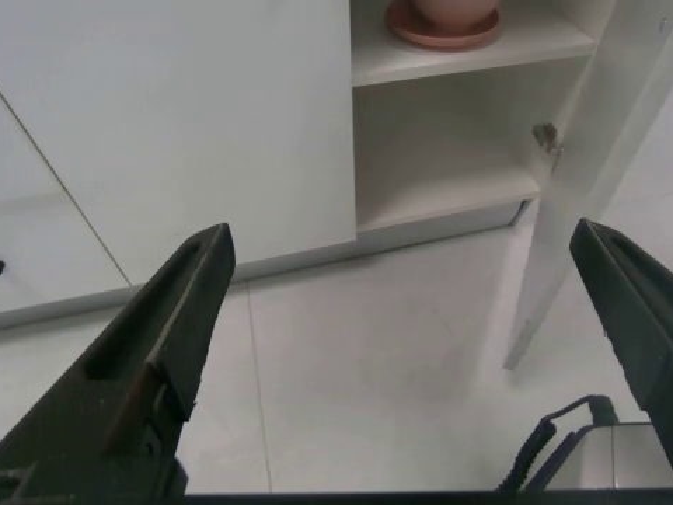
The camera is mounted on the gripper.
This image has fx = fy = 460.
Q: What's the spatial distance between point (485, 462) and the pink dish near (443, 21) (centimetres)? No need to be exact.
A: About 65 cm.
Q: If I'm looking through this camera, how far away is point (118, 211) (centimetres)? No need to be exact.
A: About 66 cm.
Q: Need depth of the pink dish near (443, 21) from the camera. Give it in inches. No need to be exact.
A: About 25 in.
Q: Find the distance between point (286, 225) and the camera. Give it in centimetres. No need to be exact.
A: About 76 cm.
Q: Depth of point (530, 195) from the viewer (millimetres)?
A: About 857 mm.
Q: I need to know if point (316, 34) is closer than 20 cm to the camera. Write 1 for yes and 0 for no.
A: 0
